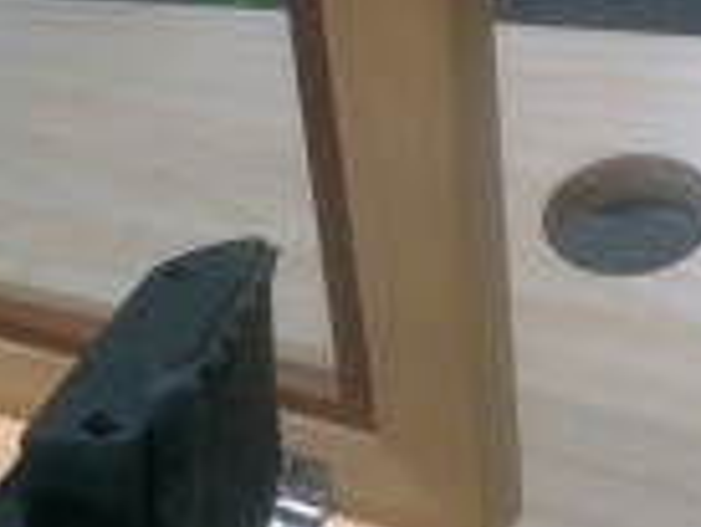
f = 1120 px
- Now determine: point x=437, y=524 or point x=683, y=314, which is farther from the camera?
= point x=683, y=314
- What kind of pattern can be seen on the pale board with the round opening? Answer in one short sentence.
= It has a streaky wood-grain pattern.
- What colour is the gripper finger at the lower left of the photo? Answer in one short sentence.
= The gripper finger is black.
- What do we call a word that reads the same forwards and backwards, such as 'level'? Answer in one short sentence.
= It is called a palindrome.
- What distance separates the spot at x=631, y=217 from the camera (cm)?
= 32.1
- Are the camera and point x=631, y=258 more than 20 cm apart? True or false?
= True
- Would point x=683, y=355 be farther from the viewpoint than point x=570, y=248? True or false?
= False
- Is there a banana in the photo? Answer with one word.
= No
